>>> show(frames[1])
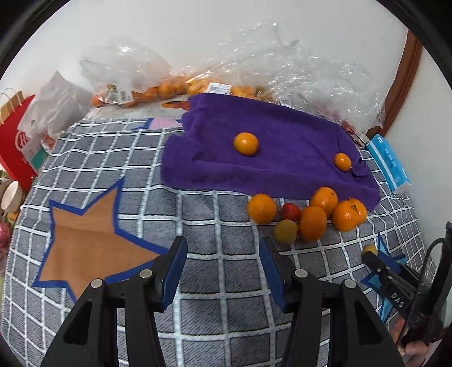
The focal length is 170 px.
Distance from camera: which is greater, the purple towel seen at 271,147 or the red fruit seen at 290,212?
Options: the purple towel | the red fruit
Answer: the purple towel
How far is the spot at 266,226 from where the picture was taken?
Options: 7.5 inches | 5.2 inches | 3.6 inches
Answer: 7.5 inches
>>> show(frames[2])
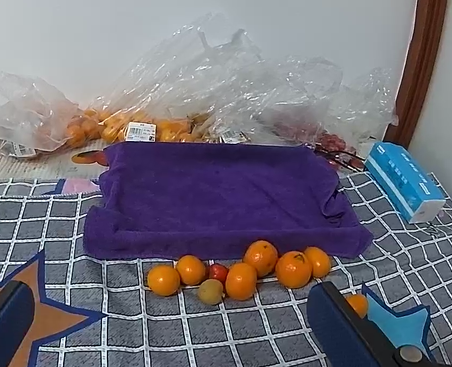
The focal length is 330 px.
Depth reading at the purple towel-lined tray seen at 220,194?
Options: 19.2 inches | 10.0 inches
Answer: 19.2 inches
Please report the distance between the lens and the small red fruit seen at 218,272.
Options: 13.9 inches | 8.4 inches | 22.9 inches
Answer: 13.9 inches
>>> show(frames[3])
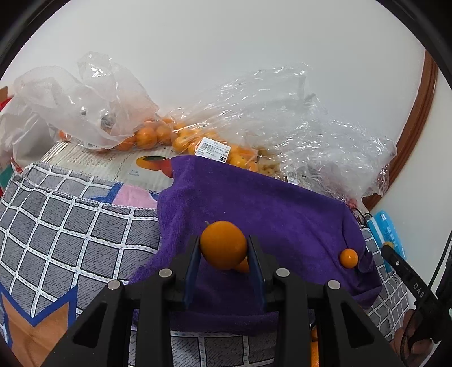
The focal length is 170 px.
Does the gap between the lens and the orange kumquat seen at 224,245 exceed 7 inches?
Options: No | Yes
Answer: No
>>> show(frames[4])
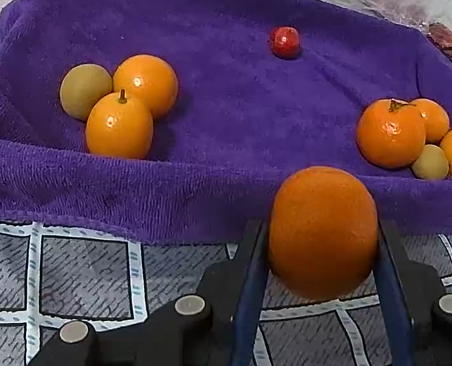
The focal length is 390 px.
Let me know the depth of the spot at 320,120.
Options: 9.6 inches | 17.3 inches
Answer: 9.6 inches
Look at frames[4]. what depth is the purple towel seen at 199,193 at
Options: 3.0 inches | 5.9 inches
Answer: 5.9 inches
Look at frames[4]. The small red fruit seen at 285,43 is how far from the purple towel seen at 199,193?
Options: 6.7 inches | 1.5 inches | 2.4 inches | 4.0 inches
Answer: 6.7 inches
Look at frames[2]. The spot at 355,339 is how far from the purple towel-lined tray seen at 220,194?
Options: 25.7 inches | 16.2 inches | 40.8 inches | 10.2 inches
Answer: 16.2 inches
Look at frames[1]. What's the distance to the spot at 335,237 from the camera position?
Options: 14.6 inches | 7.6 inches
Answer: 7.6 inches
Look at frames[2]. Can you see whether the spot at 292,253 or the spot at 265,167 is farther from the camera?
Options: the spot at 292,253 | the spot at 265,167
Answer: the spot at 265,167
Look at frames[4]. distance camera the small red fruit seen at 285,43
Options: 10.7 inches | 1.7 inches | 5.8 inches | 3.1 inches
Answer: 10.7 inches
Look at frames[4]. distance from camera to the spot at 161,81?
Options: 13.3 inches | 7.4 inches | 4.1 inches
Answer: 7.4 inches
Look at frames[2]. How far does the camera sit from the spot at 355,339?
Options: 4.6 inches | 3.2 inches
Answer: 3.2 inches
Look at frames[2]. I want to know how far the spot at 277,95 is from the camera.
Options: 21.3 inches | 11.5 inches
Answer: 21.3 inches
